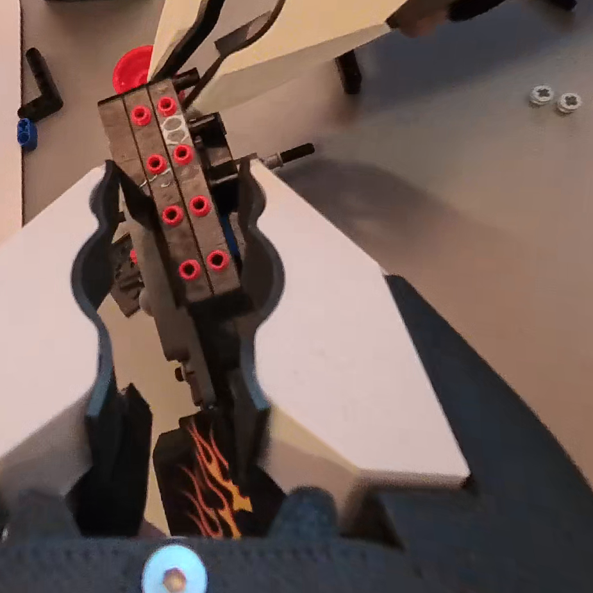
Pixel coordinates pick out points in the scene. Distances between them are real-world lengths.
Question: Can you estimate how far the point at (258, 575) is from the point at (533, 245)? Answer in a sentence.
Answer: distance from the point at (533, 245) to the point at (258, 575) is roughly 19.7 cm

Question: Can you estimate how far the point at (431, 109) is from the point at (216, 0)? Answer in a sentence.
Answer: distance from the point at (216, 0) to the point at (431, 109) is roughly 12.7 cm

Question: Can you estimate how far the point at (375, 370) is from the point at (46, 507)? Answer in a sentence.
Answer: distance from the point at (46, 507) to the point at (375, 370) is roughly 4.8 cm

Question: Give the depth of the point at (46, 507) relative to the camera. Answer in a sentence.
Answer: The camera sees the point at (46, 507) at a depth of 5.7 cm.

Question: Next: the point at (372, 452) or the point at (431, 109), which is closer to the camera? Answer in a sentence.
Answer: Comparing the point at (372, 452) with the point at (431, 109), the nearer to the camera is the point at (372, 452).

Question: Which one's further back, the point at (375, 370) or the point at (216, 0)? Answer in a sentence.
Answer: Out of the point at (375, 370) and the point at (216, 0), the one further from the camera is the point at (216, 0).

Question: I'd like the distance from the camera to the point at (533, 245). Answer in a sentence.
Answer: The camera sees the point at (533, 245) at a depth of 22.3 cm.

